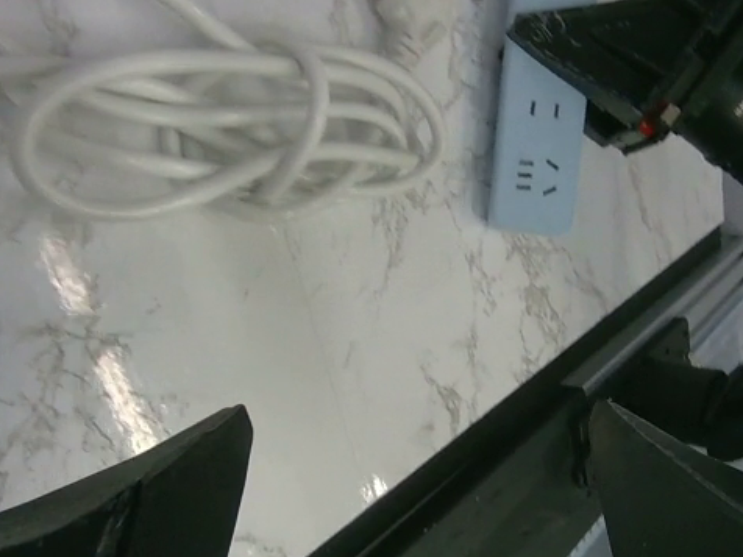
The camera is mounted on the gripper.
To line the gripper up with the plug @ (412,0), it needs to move 0.3 centimeters to the left.
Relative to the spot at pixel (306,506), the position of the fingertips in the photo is higher.
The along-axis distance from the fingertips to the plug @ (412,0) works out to 19.9 centimeters.
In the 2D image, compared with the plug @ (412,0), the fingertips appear lower.
